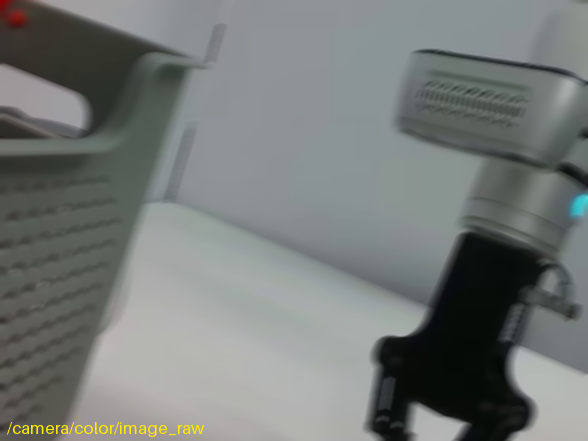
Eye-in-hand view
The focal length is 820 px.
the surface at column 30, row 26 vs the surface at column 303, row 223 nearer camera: the surface at column 30, row 26
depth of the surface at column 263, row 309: 68 cm
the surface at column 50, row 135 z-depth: 43 cm
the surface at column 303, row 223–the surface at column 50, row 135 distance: 49 cm
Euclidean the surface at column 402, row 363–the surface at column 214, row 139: 55 cm
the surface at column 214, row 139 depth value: 92 cm
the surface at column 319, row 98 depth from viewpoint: 88 cm
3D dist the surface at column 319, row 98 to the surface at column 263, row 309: 29 cm
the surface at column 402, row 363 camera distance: 41 cm
